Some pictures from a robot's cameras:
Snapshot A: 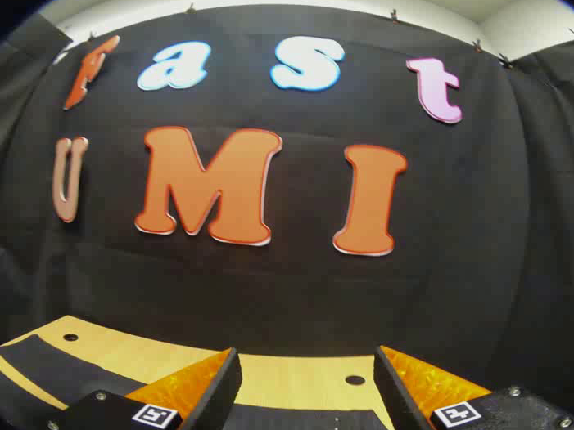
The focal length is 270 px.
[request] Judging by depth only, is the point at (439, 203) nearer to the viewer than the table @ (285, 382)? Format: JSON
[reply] {"estimate": false}
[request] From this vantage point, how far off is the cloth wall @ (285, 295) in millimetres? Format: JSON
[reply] {"estimate_mm": 611}
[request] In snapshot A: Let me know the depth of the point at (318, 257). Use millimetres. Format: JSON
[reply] {"estimate_mm": 610}
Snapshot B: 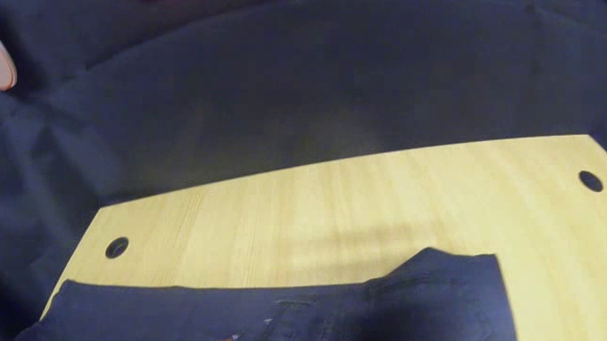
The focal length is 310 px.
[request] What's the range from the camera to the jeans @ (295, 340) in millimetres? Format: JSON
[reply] {"estimate_mm": 237}
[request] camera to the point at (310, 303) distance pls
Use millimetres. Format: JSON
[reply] {"estimate_mm": 284}
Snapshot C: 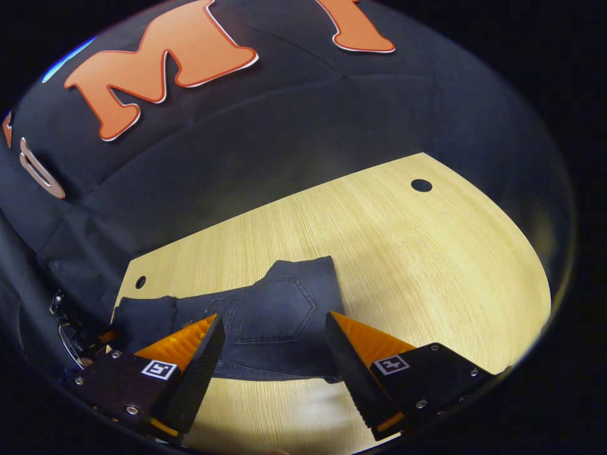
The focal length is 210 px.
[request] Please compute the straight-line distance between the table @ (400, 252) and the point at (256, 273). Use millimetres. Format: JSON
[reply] {"estimate_mm": 283}
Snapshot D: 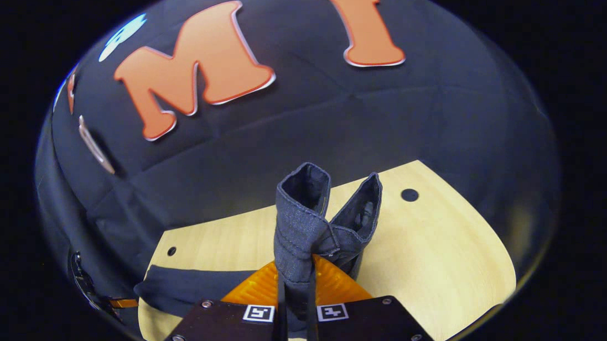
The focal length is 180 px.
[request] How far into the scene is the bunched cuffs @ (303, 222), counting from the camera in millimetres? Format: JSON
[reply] {"estimate_mm": 96}
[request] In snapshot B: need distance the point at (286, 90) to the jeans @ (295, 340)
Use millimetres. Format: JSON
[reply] {"estimate_mm": 355}
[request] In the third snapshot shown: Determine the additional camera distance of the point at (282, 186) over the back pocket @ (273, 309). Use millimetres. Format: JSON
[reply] {"estimate_mm": 246}
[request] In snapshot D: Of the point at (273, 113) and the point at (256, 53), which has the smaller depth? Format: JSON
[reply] {"estimate": "point at (256, 53)"}
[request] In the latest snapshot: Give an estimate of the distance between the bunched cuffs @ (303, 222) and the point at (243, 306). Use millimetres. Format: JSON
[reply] {"estimate_mm": 62}
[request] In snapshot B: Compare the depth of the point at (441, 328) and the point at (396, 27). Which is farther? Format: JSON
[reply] {"estimate": "point at (396, 27)"}
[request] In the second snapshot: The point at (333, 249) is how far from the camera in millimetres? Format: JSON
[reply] {"estimate_mm": 370}
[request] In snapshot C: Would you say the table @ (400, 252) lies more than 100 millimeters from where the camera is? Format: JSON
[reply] {"estimate": true}
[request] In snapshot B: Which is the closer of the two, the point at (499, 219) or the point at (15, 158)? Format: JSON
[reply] {"estimate": "point at (499, 219)"}
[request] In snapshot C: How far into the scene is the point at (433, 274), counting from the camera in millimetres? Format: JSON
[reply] {"estimate_mm": 287}
